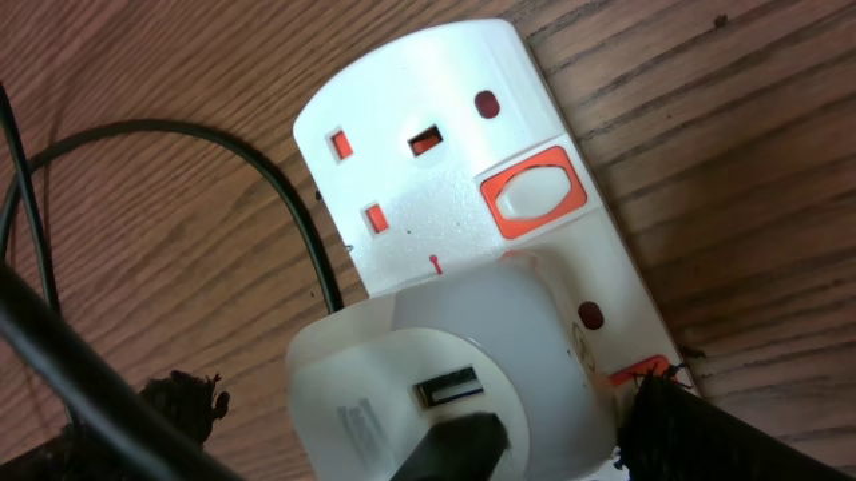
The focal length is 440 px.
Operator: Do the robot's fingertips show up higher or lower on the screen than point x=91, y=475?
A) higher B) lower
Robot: A
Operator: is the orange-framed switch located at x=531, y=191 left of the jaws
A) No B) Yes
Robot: A
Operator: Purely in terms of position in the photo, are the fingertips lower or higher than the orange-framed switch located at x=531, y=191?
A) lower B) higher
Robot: A
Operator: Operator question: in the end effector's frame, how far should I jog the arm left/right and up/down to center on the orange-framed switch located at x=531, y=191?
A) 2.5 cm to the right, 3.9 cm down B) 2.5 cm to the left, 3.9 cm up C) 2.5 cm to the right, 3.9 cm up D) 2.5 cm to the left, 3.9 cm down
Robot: C
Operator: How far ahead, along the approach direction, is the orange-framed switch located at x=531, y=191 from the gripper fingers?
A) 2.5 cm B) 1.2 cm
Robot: A
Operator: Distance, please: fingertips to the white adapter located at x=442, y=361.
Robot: 2.2 cm.
